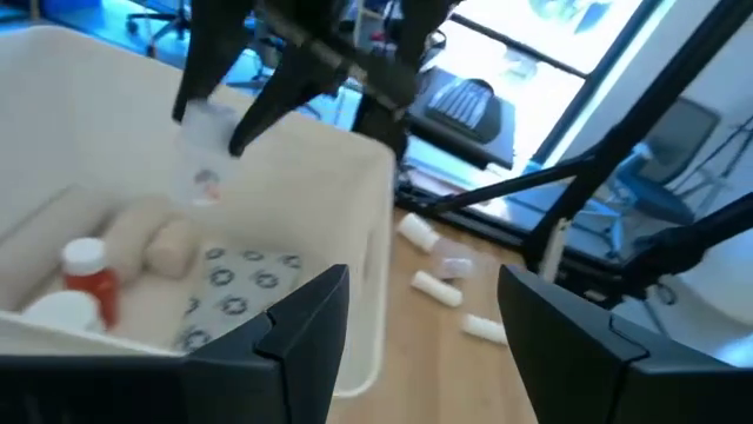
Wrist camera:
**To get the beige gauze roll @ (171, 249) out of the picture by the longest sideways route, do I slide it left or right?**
right

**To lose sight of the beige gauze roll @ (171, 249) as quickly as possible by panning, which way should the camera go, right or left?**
right

